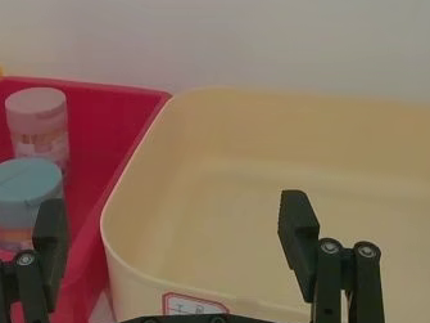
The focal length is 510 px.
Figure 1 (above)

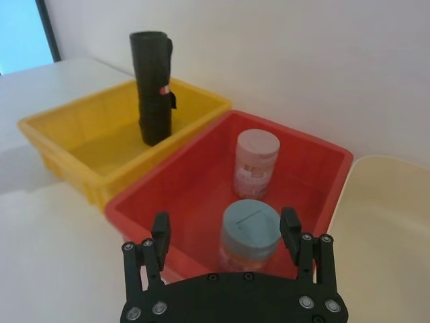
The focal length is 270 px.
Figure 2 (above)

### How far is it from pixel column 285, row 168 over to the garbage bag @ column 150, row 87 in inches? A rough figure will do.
8 inches

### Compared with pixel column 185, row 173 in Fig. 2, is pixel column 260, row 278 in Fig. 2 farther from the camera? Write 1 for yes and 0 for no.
0

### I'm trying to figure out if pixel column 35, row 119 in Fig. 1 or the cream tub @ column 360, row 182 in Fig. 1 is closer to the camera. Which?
pixel column 35, row 119 in Fig. 1

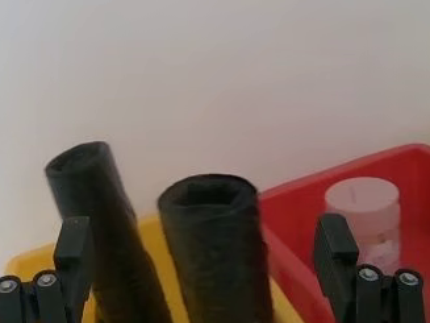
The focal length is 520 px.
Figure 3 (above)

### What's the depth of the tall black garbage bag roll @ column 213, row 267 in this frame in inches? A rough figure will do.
9 inches

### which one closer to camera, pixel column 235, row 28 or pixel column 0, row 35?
pixel column 0, row 35

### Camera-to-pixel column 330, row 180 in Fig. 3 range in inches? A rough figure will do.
19 inches

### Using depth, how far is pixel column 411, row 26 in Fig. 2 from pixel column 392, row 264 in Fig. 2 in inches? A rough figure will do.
10 inches

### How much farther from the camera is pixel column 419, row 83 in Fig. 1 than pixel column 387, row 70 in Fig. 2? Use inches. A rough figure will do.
6 inches

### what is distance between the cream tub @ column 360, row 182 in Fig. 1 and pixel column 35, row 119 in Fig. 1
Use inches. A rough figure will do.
11 inches

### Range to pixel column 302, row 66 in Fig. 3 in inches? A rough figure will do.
19 inches

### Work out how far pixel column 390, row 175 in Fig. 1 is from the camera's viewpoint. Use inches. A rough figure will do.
18 inches

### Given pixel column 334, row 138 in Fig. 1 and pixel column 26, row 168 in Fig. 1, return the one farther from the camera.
pixel column 334, row 138 in Fig. 1

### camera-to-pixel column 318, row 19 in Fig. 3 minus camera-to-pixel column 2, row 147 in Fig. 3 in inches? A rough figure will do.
3 inches

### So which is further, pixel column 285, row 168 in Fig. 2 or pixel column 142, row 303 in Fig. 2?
pixel column 285, row 168 in Fig. 2

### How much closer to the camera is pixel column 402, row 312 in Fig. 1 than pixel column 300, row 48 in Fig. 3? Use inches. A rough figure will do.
5 inches

